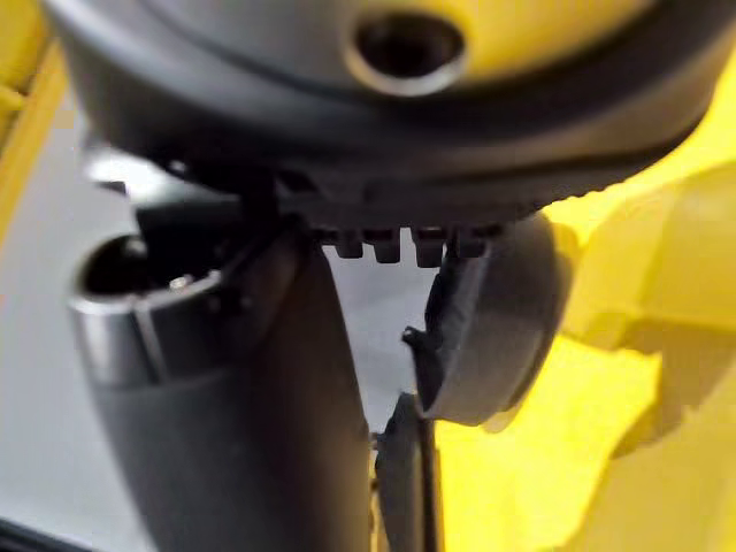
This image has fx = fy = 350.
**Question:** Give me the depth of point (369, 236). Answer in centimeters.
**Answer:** approximately 9.4 centimeters

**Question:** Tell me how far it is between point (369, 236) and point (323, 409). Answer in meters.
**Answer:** approximately 0.048 meters

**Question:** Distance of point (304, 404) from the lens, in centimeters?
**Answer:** approximately 5.9 centimeters

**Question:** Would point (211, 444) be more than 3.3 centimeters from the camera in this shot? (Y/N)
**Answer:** Y

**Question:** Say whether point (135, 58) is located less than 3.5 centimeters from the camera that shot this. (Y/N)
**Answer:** N

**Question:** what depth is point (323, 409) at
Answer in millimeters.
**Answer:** approximately 63 millimeters

